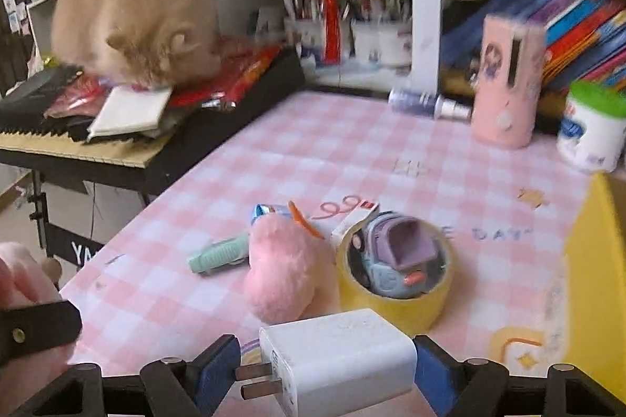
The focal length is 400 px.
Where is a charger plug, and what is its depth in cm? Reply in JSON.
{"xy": [329, 366], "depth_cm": 11.9}
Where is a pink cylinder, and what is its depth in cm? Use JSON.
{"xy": [513, 46], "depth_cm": 37.4}
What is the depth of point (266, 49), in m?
0.584
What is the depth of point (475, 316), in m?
0.278
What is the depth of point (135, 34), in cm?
41.7
